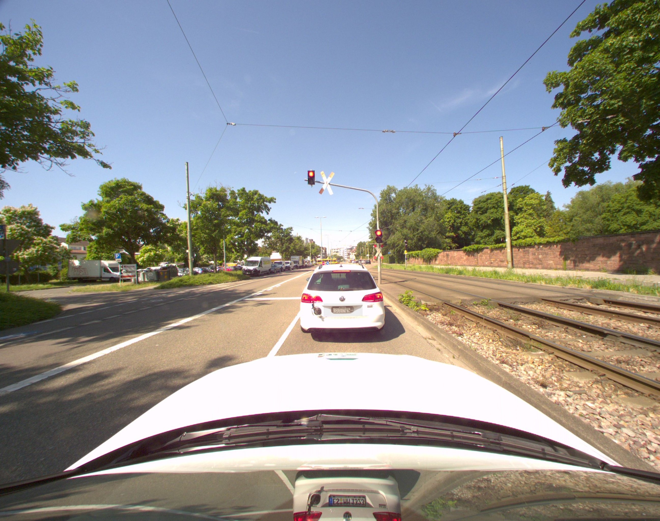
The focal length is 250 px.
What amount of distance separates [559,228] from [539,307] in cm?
7474

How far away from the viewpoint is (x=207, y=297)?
11540 millimetres

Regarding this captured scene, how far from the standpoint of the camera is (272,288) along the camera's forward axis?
14.2 metres

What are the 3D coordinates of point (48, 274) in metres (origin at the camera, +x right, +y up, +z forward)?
(-41.51, -2.16, 35.85)

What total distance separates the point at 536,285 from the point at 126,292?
25.1 meters

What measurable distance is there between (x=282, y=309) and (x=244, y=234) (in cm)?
3033

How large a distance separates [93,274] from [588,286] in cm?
4921

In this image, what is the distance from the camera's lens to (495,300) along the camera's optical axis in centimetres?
741

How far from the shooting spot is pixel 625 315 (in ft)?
18.1

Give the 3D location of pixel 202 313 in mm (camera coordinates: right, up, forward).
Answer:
(-4029, -1631, 7523)

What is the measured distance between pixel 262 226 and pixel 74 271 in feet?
88.9

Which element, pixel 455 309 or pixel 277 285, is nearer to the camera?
pixel 455 309

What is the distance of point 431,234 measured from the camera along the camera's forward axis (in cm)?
4855

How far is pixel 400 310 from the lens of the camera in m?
7.24

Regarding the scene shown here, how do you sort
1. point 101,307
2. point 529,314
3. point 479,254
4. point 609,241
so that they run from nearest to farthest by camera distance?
point 529,314 < point 101,307 < point 609,241 < point 479,254

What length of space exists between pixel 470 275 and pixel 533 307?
9349 millimetres

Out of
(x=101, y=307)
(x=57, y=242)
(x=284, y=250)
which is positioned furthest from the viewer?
(x=284, y=250)

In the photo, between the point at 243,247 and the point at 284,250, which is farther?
the point at 284,250

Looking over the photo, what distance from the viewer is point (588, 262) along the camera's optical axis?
47.2ft

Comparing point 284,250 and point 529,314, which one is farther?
point 284,250

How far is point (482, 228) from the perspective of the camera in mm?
78049

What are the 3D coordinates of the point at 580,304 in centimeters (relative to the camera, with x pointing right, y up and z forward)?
(723, -132, 725)

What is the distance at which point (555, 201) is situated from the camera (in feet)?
239
